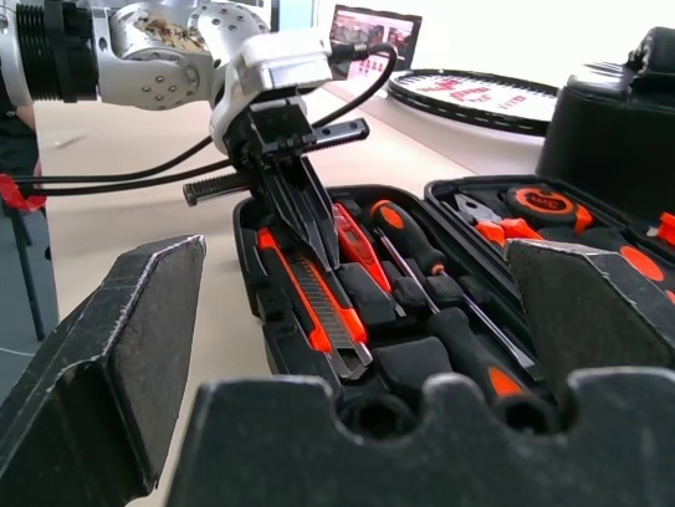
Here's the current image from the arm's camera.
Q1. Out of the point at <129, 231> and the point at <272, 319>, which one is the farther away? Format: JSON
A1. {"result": "point at <129, 231>"}

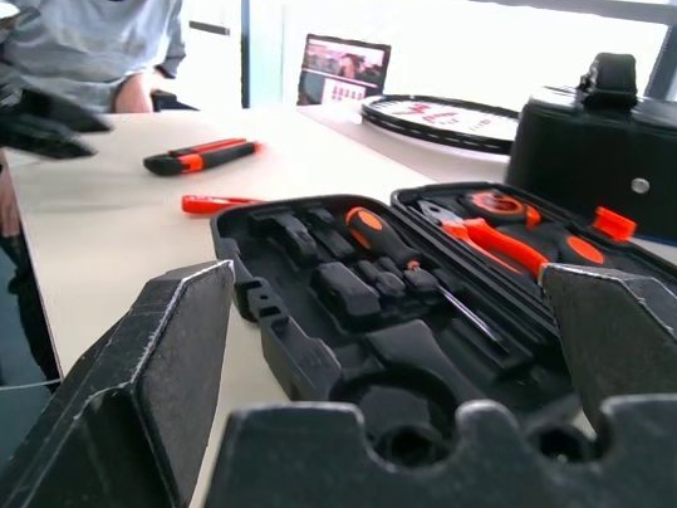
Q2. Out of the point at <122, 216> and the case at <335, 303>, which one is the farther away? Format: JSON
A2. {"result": "point at <122, 216>"}

